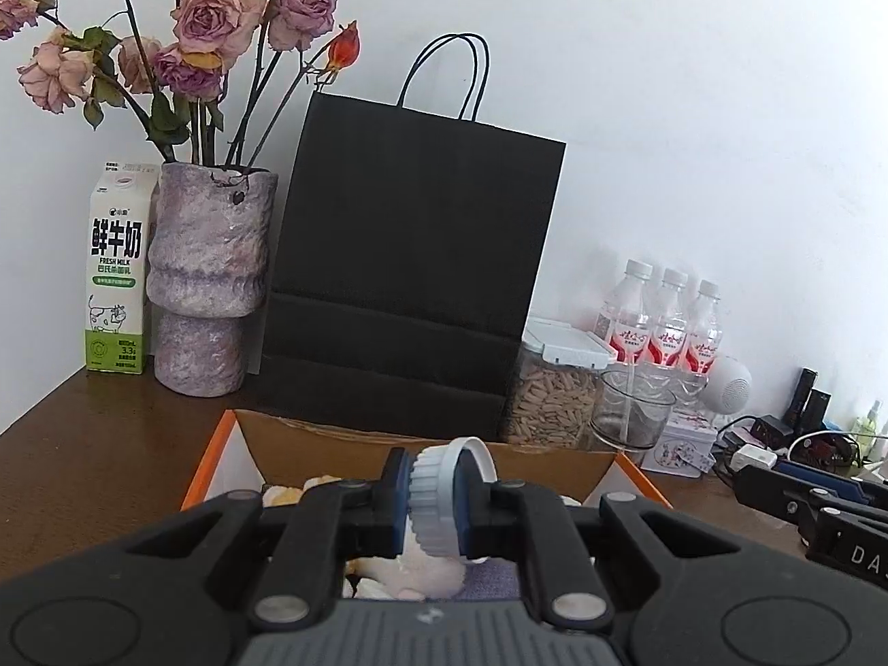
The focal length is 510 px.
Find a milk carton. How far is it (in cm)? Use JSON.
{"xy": [117, 275], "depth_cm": 47.2}
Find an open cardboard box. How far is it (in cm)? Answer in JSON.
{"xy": [314, 448], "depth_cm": 37.6}
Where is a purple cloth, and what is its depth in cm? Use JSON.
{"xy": [491, 581], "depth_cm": 29.9}
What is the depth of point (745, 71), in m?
0.552
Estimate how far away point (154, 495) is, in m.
0.340
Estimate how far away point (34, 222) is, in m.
0.528
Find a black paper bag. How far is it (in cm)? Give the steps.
Location: (409, 281)
Edges: (287, 204), (539, 260)
Span in pixels = sqrt((539 - 287)^2 + (260 - 204)^2) = 258 px
Physical span ≈ 25.0 cm
Distance = focal length * physical span / span in pixels = 510 * 25.0 / 258 = 49.4 cm
